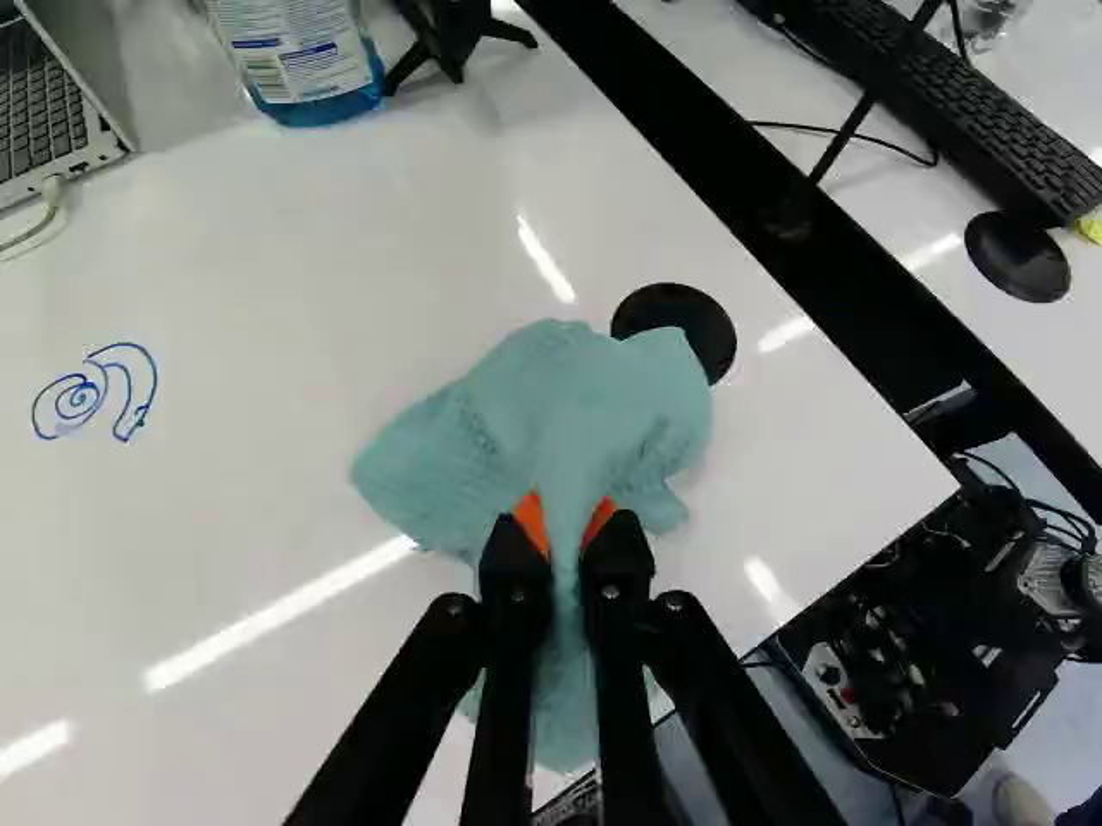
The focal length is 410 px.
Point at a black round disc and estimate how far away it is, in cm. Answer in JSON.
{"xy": [660, 305], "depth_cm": 30.0}
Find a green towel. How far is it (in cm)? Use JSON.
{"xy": [572, 413], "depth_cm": 18.0}
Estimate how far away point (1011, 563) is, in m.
0.643
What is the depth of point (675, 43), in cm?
39.4
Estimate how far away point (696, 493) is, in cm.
25.6
